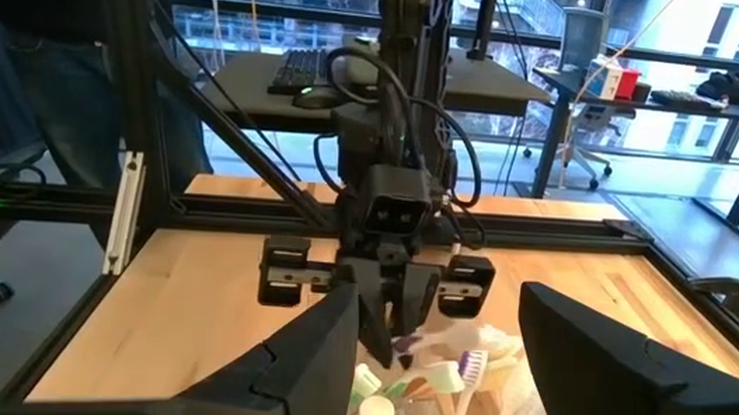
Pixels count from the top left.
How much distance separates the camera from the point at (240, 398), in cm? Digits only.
5.7
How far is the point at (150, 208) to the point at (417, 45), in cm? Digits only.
41.0
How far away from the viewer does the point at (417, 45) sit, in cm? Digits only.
40.7
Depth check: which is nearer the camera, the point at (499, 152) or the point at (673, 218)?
point at (673, 218)
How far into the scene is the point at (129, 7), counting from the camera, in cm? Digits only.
50.7
